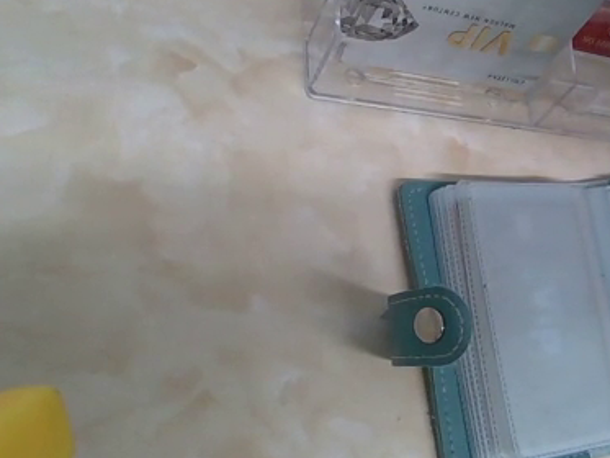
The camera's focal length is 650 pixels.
Splitting the image down the middle and listing items per half, on which half's list, left or right, does the white VIP card at (x=437, y=13) appear? Right
Where, left or right, would the teal card holder at (x=434, y=352) be in a left-right mirrored copy of the picture? Left
